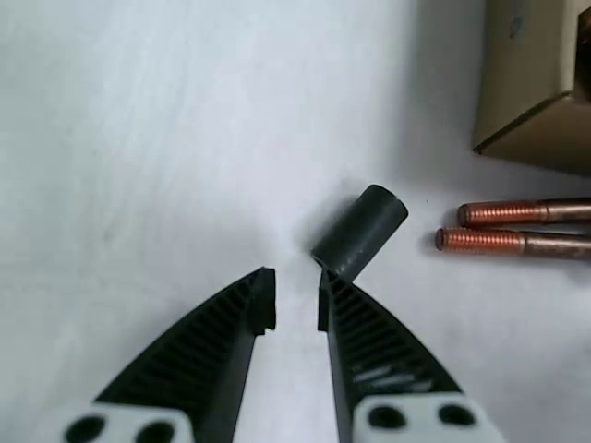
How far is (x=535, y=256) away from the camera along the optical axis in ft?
0.501

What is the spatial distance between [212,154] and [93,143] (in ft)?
0.151

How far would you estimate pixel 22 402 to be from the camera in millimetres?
144

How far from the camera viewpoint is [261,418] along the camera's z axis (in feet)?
0.480

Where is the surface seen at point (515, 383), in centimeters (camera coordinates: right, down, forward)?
(8.0, 5.9, 15.2)

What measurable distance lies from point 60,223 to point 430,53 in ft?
0.534

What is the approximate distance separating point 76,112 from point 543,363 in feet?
0.662

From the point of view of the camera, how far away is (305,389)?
0.148 meters

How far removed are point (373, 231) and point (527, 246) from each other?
5.7 centimetres

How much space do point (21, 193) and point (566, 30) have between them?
7.48 inches

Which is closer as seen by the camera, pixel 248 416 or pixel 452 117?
pixel 248 416

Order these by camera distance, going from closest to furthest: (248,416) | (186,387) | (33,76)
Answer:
(186,387) < (248,416) < (33,76)

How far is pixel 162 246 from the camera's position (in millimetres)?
156

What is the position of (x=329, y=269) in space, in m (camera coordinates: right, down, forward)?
(0.011, 0.016, 0.142)

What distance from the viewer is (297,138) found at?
16.6 centimetres

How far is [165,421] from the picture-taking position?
72mm

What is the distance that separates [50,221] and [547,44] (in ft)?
0.585

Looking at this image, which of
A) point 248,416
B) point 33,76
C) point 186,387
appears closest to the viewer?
point 186,387

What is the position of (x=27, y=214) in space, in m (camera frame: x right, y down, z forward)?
(-0.100, -0.003, 0.156)

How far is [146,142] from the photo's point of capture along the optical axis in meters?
0.163

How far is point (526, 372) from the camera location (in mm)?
153

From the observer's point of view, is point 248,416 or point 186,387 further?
point 248,416
